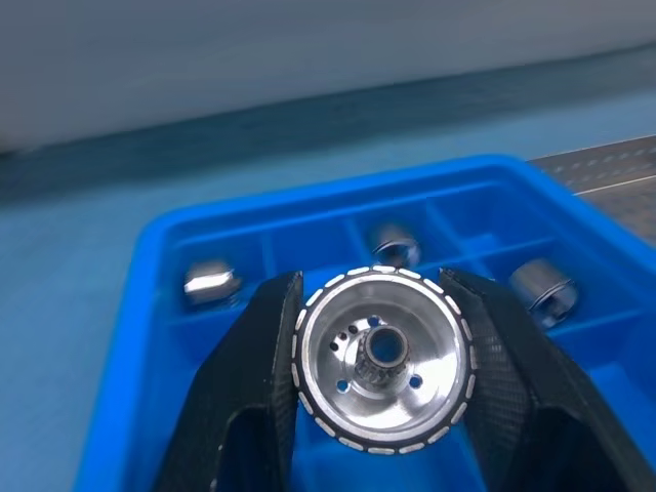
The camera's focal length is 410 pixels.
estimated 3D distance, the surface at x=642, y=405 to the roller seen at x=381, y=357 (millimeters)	160
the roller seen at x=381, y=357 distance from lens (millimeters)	80
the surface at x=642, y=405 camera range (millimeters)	170
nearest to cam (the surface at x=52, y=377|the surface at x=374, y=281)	surface at x=374, y=281
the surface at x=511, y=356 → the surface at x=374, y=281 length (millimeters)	31
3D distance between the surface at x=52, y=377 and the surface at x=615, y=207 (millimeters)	394
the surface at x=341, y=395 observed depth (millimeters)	83
